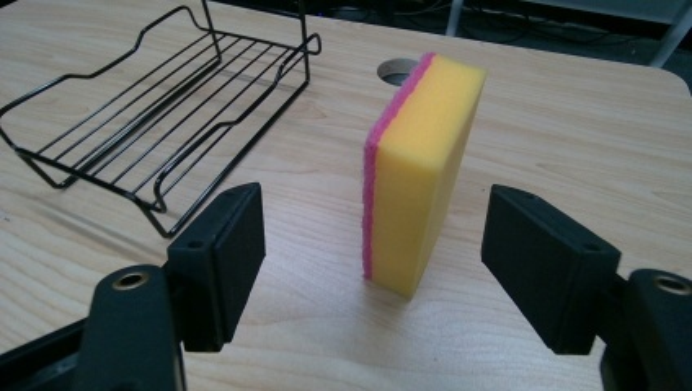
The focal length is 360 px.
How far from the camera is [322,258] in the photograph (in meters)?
0.221

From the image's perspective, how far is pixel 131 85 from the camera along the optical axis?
351 millimetres

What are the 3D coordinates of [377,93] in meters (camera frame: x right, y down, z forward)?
(0.030, -0.094, 0.327)

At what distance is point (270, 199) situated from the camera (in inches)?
9.93

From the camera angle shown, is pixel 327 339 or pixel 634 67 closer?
pixel 327 339

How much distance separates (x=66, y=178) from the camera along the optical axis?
271mm

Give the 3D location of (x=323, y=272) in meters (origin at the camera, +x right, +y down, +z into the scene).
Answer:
(-0.013, 0.047, 0.215)

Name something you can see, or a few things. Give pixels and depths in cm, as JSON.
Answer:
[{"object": "sponge", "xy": [418, 171], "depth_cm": 12.3}, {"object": "rack", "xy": [154, 123], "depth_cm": 31.0}]

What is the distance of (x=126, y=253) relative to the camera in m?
0.228

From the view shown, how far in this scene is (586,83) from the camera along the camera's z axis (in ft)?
1.078

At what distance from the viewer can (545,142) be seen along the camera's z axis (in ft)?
0.920

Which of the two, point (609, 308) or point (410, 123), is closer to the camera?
point (609, 308)

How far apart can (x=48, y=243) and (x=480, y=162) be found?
1.011 ft

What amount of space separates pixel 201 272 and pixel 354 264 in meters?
0.155

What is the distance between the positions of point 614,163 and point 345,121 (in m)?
0.210

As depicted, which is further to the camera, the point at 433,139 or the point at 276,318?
the point at 276,318

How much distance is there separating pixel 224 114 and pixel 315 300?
0.195m

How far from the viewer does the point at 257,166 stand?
0.273m
